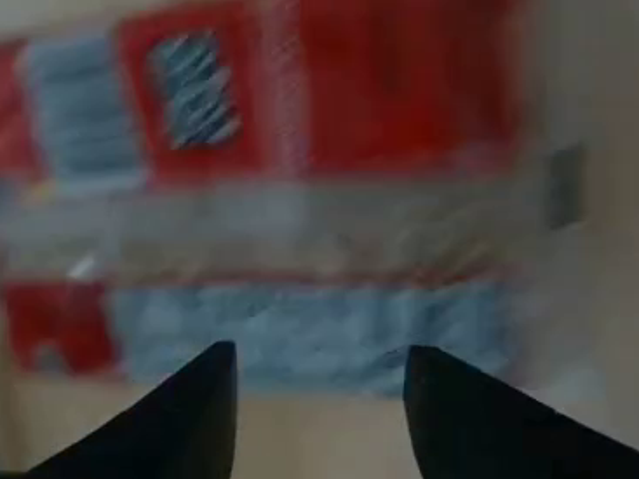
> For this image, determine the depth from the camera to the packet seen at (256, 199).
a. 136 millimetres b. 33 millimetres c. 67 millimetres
a.
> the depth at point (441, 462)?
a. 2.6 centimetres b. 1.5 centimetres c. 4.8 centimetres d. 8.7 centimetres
d.
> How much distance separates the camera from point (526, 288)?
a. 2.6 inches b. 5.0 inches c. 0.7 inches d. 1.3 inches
b.
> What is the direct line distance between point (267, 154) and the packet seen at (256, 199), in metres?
0.011 metres
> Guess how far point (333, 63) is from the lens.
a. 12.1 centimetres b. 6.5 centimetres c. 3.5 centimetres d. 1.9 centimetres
a.
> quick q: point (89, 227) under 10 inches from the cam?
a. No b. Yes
b.
